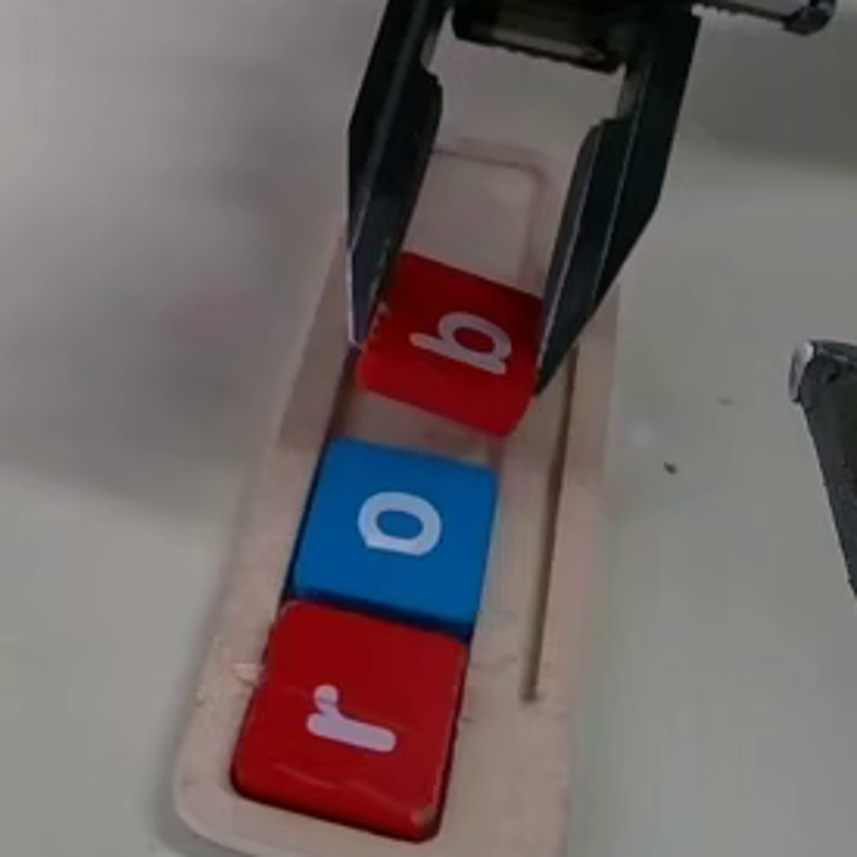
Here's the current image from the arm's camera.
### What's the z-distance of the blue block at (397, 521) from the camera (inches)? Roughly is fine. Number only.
8

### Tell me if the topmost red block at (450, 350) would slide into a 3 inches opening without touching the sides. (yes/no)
yes

